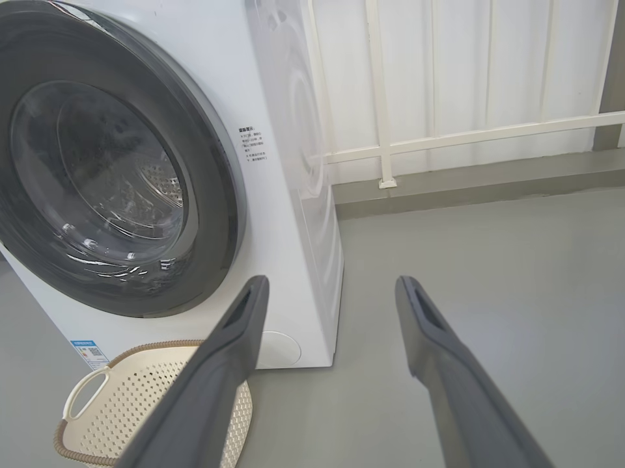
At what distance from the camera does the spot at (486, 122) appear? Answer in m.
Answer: roughly 1.098 meters
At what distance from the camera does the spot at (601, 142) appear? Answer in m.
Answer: roughly 1.151 meters
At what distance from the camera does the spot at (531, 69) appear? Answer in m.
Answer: roughly 1.015 meters
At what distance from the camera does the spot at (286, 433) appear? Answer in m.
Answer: roughly 0.540 meters
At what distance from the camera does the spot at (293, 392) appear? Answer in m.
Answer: roughly 0.609 meters
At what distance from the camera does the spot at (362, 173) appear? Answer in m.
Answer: roughly 1.241 meters
